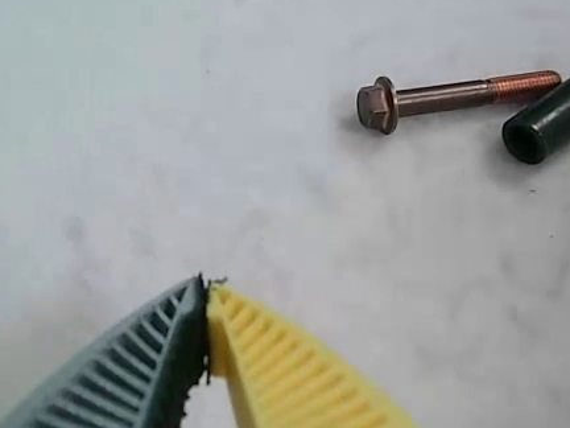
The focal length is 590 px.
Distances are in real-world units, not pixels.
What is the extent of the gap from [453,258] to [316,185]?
0.167 feet

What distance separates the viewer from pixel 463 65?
234 millimetres

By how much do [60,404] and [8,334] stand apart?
0.11 m

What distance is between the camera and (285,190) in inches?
8.24

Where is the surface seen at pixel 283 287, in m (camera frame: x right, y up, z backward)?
(-0.001, -0.024, -0.195)

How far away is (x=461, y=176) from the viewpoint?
0.694ft

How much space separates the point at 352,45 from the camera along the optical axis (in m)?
0.24

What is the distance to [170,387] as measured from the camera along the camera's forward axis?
0.10 meters

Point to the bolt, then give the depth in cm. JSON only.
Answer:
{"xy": [454, 99], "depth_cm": 22.0}

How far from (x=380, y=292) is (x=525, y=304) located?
1.73 inches

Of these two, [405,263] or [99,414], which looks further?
[405,263]

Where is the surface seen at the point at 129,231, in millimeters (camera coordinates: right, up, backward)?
(-53, -6, -202)

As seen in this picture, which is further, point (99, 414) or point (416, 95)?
point (416, 95)

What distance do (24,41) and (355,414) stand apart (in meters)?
0.22

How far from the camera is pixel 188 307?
118 mm

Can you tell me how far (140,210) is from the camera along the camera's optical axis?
0.20m

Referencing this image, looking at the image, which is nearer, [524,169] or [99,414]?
[99,414]

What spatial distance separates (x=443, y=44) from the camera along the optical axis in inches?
9.40
